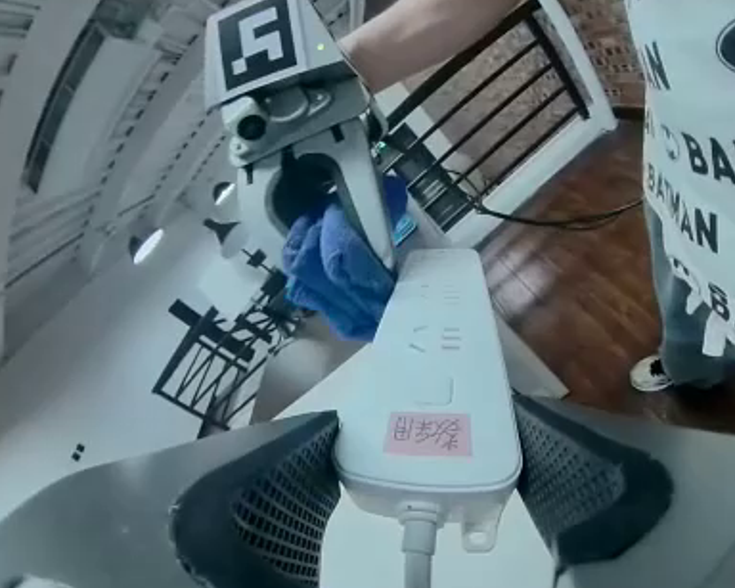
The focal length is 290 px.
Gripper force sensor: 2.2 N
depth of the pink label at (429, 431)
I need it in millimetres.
The pink label at (429, 431) sits about 99 millimeters away.
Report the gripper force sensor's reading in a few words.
2.2 N
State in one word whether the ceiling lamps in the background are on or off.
On
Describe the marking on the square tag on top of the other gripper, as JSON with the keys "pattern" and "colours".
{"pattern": "blocky square fiducial marker", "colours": ["black", "white"]}
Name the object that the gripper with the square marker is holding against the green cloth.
The cloth is blue, not green; it's held against a white power strip.
